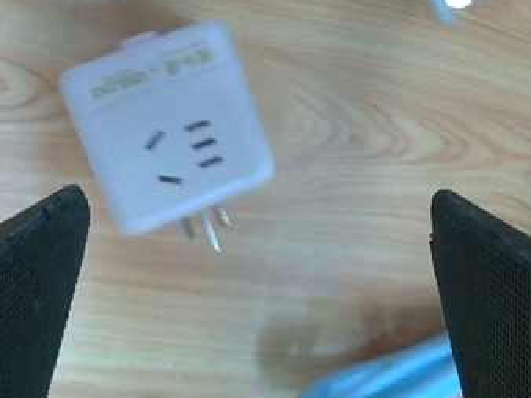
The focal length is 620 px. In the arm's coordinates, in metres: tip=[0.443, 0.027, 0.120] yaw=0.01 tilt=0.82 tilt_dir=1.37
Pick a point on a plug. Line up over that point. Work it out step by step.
Plug: pixel (162, 107)
Where the gripper would land: (222, 176)
Gap right in the picture: about -0.019 m
Gap up in the picture: about 0.022 m
Picture right, in the arm's axes = (cos(yaw), sin(yaw)) = (cos(0.01), sin(0.01)) = (1.000, 0.010)
Picture up, in the arm's axes = (-sin(yaw), cos(yaw)) = (-0.010, 1.000)
Move = gap right * picture right + gap up * picture up = -0.019 * (1.000, 0.010) + 0.022 * (-0.010, 1.000) = (-0.019, 0.022) m
New position = tip + move = (0.443, 0.027) + (-0.019, 0.022) = (0.424, 0.049) m
Distance to move = sqrt((-0.019)^2 + 0.022^2) = 0.029 m
Lined up already (within 0.02 m)? 0.029 >= 0.02, so no
